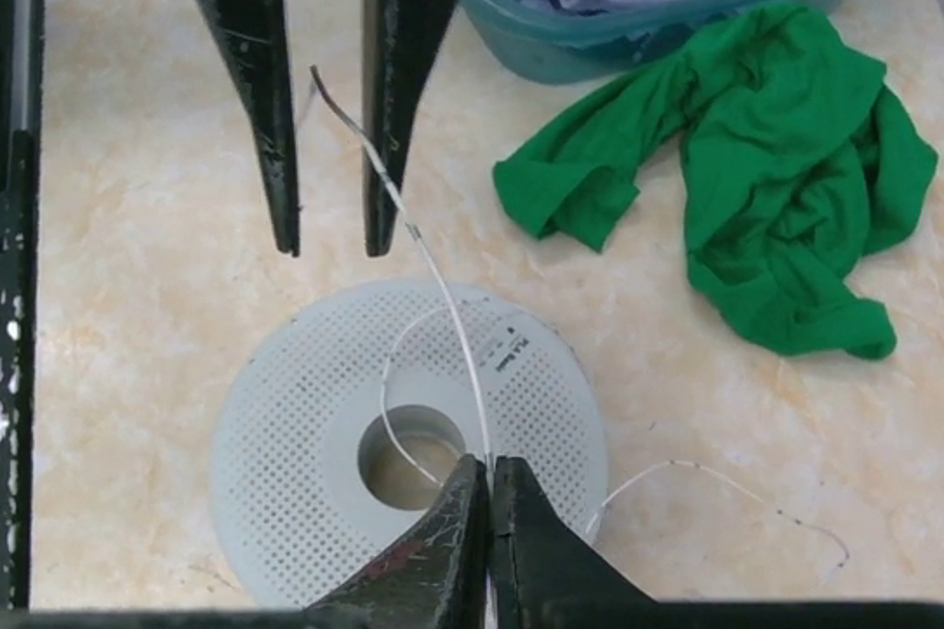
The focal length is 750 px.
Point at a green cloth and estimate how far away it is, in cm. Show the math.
Location: (805, 153)
Edge pixels: (689, 268), (814, 10)
Size in the image = √((814 − 689)² + (268 − 10)²) = 287 px
True size ≈ 19.5 cm
Distance from the camera = focal length × true size / size in the image = 750 × 19.5 / 287 = 51.0 cm
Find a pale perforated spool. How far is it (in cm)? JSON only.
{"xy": [303, 527], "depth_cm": 36.1}
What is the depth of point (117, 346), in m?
0.452
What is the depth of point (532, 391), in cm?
39.7
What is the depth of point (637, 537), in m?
0.443
